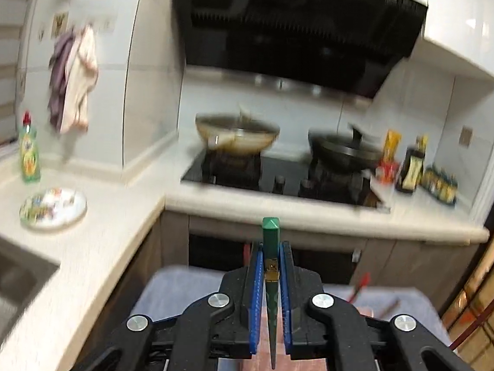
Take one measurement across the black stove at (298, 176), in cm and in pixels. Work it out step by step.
Actual size: about 71.0 cm
Edge pixels: (193, 162), (370, 187)
Size in pixels = sqrt((370 - 193)^2 + (187 - 162)^2) = 179 px
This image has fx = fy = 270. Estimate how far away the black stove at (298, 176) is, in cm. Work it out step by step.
Depth = focal length * actual size / size in pixels = 270 * 71.0 / 179 = 107.1 cm
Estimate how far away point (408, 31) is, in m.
0.772
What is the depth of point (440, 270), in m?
0.943
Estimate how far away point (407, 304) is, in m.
0.545
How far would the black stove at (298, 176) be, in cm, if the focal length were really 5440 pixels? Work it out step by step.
Depth = focal length * actual size / size in pixels = 5440 * 71.0 / 179 = 2157.8 cm
